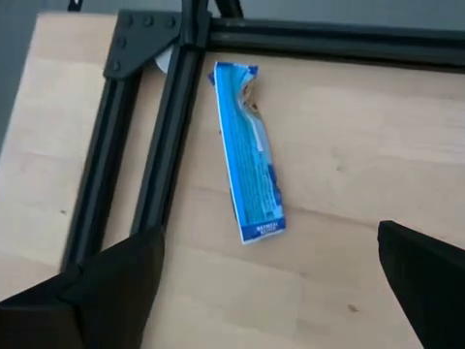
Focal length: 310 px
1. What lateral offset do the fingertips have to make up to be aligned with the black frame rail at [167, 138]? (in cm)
6.7 to the left
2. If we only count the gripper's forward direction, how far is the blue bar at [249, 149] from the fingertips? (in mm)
117
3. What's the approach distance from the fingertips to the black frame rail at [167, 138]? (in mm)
143
